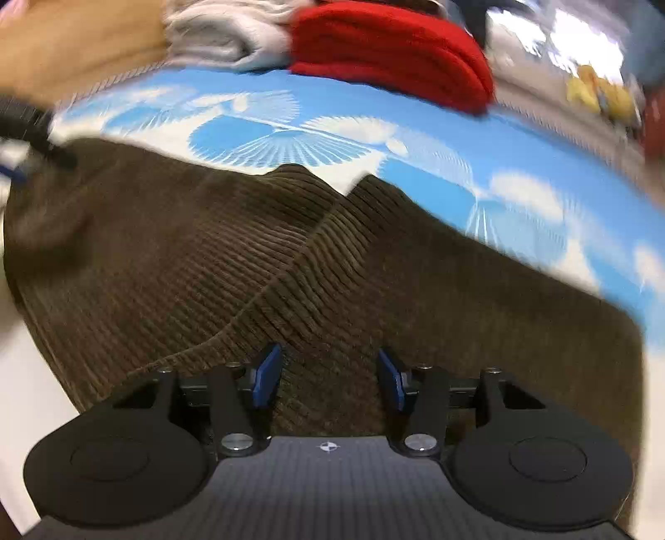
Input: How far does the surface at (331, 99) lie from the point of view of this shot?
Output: I'd estimate 22.6 inches.
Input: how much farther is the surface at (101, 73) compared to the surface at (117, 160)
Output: Around 16.7 inches deeper.
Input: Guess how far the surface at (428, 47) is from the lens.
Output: Its depth is about 22.1 inches.
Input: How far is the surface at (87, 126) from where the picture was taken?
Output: Its depth is about 17.4 inches.
